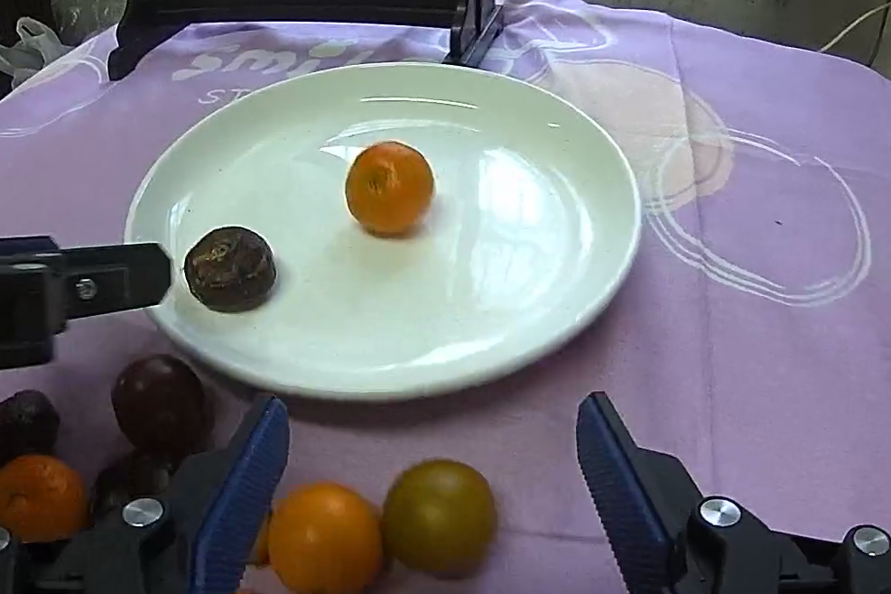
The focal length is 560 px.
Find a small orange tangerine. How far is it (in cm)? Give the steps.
Pixel: (389, 189)
Endpoints: (367, 232), (410, 146)
Span in the image = sqrt((410 - 367)**2 + (232 - 146)**2) = 96 px
Actual span ~ 4.7 cm
Distance from the camera = focal length * actual span / span in the image = 560 * 4.7 / 96 = 27.4 cm
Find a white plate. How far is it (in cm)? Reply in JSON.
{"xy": [477, 297], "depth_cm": 24.7}
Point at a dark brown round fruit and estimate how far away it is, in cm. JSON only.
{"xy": [231, 270], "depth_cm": 22.9}
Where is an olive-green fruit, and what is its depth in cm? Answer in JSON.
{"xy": [439, 515], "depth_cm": 15.2}
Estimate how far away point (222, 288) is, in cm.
22.5
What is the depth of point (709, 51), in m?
0.41
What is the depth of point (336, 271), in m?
0.26
